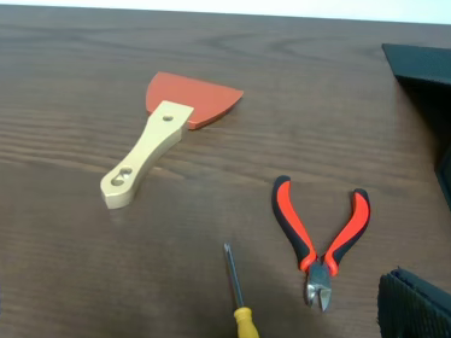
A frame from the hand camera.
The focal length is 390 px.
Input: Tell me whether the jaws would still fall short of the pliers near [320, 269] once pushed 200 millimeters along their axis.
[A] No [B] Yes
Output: [A]
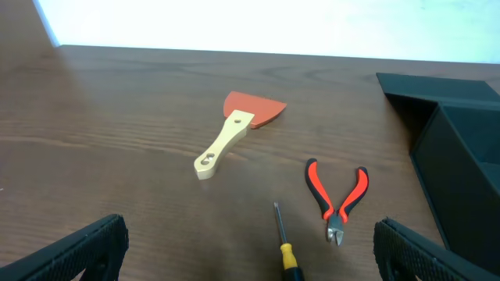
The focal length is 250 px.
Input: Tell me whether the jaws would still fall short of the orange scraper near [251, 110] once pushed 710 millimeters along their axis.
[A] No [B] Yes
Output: [A]
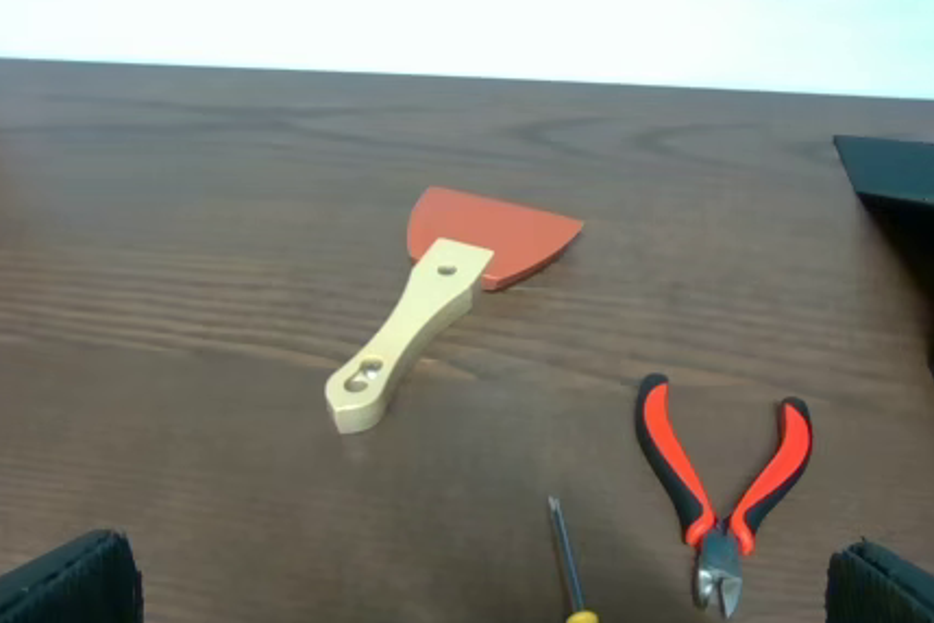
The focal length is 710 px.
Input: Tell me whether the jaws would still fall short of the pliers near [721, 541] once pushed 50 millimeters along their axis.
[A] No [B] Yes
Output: [B]
